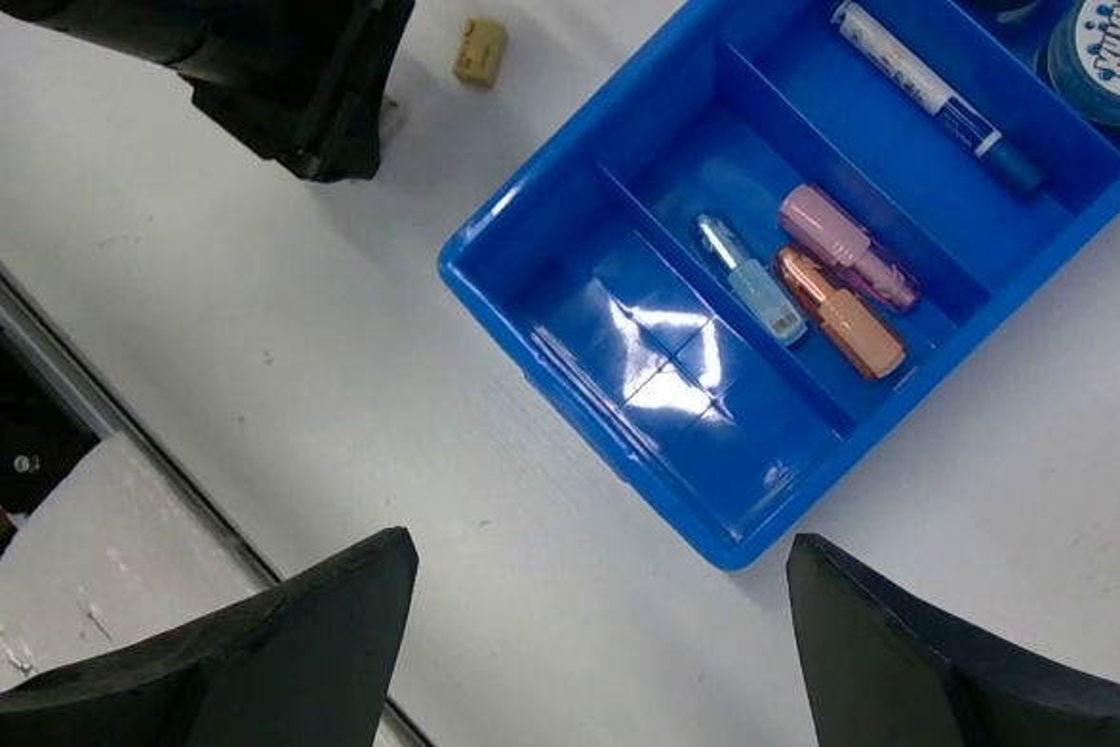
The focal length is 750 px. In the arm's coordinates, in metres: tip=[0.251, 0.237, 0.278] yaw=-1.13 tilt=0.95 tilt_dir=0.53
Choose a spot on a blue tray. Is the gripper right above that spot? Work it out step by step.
Blue tray: at (747, 103)
Where the gripper would land: (668, 524)
Error right in the image ≈ 0.038 m
Error up in the image ≈ 0.214 m
Image right, in the arm's axes = (cos(yaw), sin(yaw)) = (cos(-1.13), sin(-1.13)) = (0.427, -0.904)
Image up, in the arm's axes = (-sin(yaw), cos(yaw)) = (0.904, 0.427)
Move = error right × image right + error up × image up = 0.038 × (0.427, -0.904) + 0.214 × (0.904, 0.427) = (0.210, 0.057) m
Goal = tip + move = (0.251, 0.237) + (0.210, 0.057) = (0.461, 0.294) m
Length of the move = √(0.210² + 0.057²) = 0.218 m
Lined up (within 0.02 m)? 0.218 ≥ 0.02, so no
